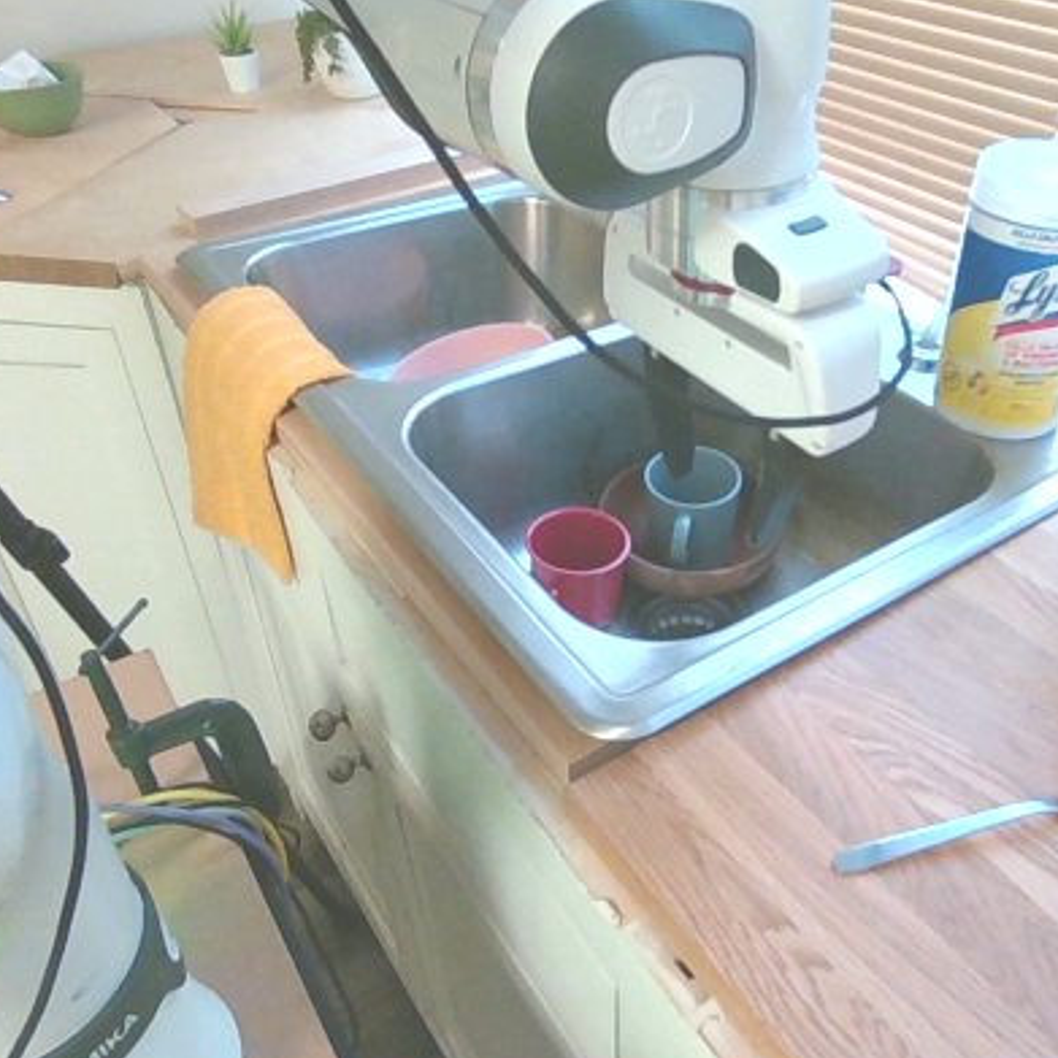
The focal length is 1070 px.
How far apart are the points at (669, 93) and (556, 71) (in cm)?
4.6
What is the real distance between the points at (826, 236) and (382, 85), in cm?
22.1
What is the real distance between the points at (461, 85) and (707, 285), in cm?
16.0
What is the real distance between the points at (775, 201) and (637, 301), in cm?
14.1
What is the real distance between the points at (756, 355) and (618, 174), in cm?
15.0
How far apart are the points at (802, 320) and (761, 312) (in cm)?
2.5
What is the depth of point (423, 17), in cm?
46.6
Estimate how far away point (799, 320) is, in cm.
49.9
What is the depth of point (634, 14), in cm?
40.7
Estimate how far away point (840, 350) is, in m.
0.505
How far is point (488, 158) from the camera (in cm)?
47.1
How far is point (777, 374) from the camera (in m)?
0.539
